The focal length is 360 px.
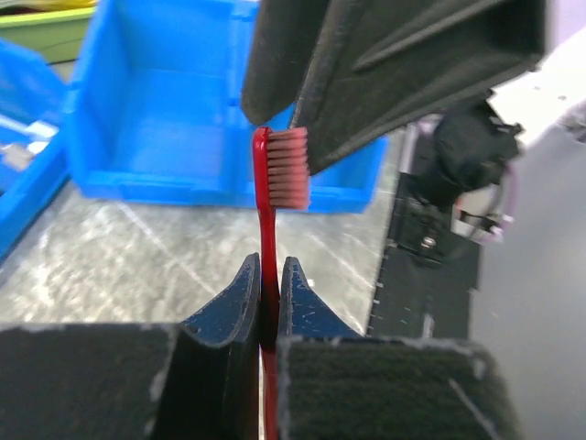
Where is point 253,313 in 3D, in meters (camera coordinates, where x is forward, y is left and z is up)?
(0.087, 0.009, -0.022)

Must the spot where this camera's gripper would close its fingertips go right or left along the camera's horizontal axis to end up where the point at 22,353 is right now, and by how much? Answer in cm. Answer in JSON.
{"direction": "left", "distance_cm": 1.9}

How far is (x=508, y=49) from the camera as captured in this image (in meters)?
0.10

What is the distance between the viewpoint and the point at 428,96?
109 mm

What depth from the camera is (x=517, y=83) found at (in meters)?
0.34

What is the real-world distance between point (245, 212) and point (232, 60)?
0.17 meters

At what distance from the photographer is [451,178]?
0.41 m

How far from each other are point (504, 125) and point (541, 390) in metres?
0.29

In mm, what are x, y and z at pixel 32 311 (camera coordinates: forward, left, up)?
(330, 241, -83)

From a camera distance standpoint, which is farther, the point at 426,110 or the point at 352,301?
the point at 352,301

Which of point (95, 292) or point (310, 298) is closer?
point (310, 298)

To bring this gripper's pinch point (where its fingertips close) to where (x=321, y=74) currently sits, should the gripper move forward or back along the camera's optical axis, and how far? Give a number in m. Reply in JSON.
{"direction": "back", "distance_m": 0.052}

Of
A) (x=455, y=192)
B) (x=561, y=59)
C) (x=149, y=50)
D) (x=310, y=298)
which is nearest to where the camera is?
(x=310, y=298)

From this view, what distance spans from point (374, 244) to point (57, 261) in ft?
1.13

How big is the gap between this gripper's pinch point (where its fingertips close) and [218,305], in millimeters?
59

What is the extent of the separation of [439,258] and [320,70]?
0.39 meters

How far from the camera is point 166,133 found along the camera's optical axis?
1.467 ft

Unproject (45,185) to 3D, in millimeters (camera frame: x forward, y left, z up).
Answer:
(356, 247, 37)

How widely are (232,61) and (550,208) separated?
0.49 meters

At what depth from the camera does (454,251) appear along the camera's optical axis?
448 millimetres

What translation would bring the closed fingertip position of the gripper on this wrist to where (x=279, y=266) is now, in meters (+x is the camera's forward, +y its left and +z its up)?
(0.243, 0.007, -0.030)

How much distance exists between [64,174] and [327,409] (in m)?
0.43

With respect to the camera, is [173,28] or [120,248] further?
[173,28]

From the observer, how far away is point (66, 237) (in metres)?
0.37

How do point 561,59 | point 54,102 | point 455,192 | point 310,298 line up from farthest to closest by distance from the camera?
point 455,192 > point 54,102 > point 561,59 > point 310,298

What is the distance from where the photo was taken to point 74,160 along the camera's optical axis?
1.095 feet

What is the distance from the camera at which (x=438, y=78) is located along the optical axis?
0.358 ft
